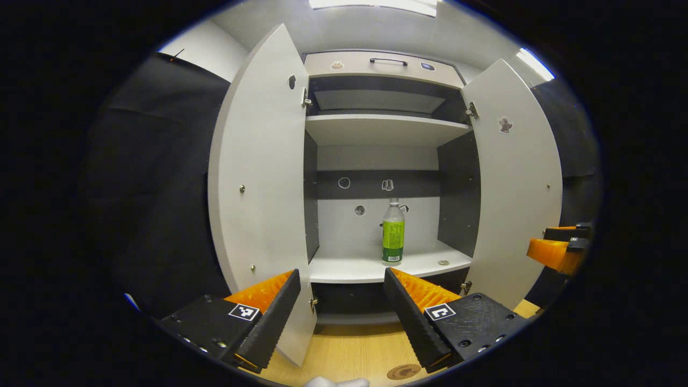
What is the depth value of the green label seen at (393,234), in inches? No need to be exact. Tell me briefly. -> About 17 inches from the camera.
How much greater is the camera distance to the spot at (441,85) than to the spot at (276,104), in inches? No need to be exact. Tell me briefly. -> Something like 5 inches.
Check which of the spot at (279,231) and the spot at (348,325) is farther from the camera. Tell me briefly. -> Probably the spot at (348,325).
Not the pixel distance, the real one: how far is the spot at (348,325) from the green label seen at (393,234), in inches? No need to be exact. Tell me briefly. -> ~13 inches
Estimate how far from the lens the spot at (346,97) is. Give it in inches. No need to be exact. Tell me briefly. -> That's 19 inches.
